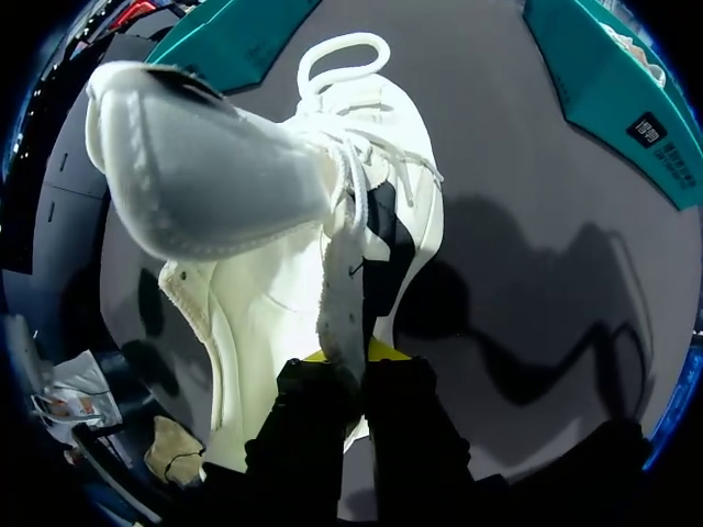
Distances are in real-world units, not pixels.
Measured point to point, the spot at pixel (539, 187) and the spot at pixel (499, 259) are 85 mm apart.
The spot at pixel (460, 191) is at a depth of 182 mm.
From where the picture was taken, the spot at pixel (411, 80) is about 200 mm away.
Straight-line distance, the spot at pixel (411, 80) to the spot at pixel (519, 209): 175 mm.
